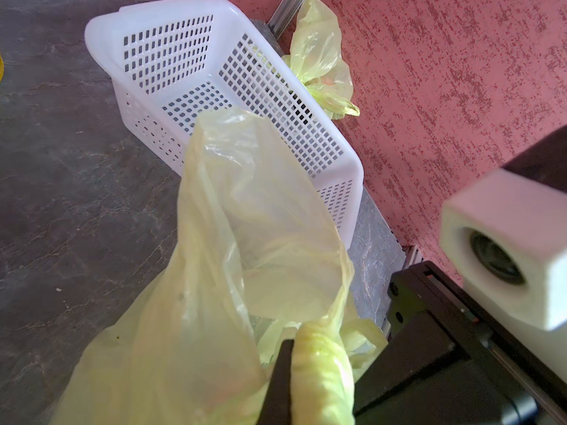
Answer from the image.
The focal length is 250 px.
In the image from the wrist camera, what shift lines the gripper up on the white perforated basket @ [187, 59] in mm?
left by 156; up by 112
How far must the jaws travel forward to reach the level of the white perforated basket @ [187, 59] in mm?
349
